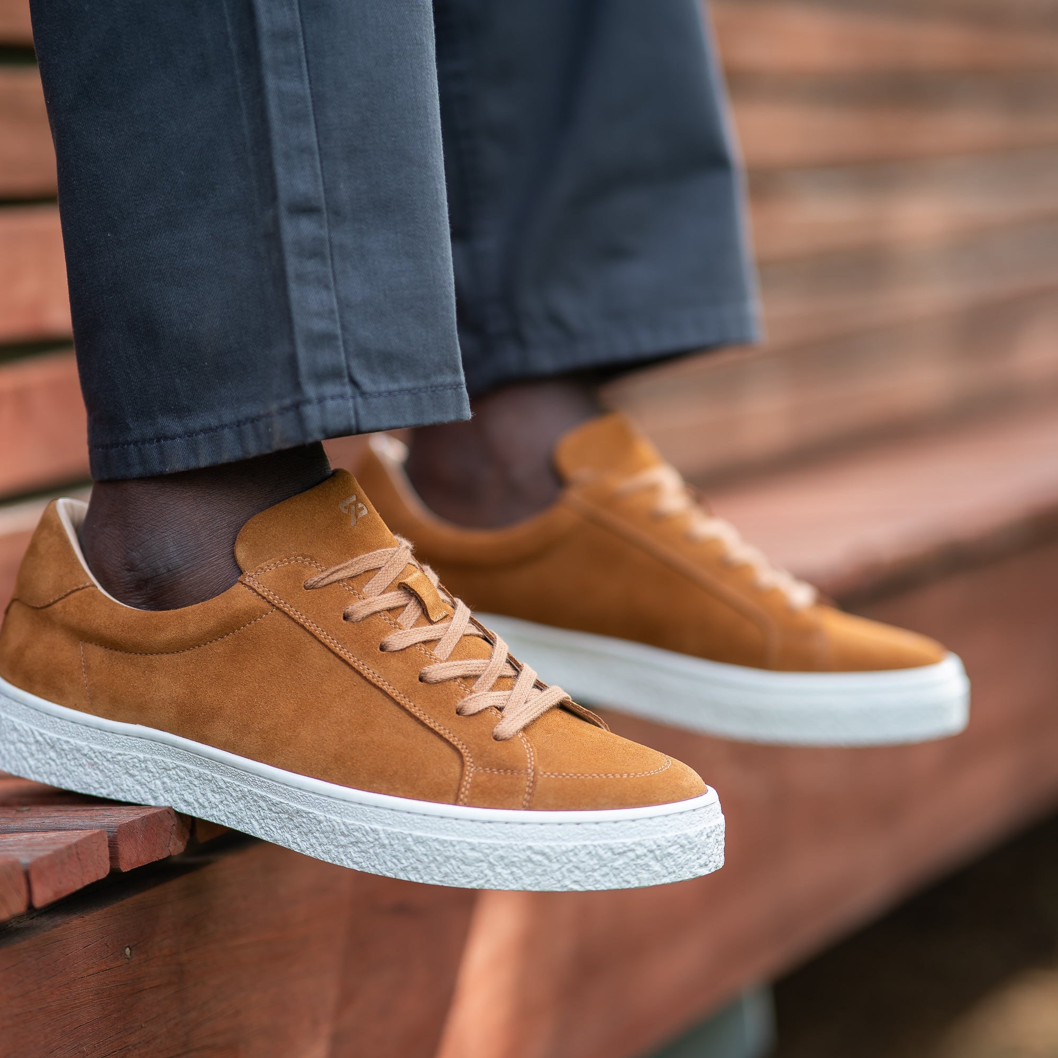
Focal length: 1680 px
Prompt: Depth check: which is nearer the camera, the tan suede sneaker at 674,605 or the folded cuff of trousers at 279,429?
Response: the folded cuff of trousers

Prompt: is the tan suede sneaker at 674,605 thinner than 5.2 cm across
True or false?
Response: false

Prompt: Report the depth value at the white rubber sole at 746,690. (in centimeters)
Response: around 75 cm

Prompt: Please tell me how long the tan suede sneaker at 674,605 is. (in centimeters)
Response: around 30 cm

